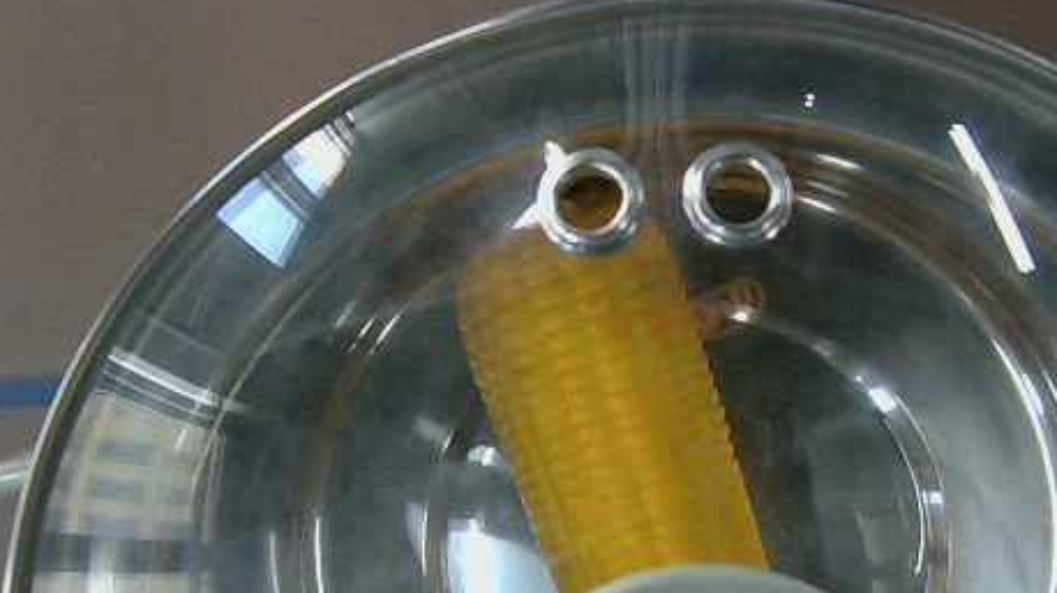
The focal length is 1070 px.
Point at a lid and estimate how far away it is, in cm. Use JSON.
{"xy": [852, 305], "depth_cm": 25.9}
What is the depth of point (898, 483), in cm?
27.7
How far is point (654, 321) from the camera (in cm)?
21.7
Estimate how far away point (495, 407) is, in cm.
23.0
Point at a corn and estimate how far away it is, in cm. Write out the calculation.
Position in the image: (585, 351)
Edge pixels: (501, 441), (711, 378)
Apparent size = sqrt((711 - 501)**2 + (441 - 378)**2) = 219 px
Real size ~ 4.7 cm
Distance = focal length * real size / apparent size = 1070 * 4.7 / 219 = 23.0 cm
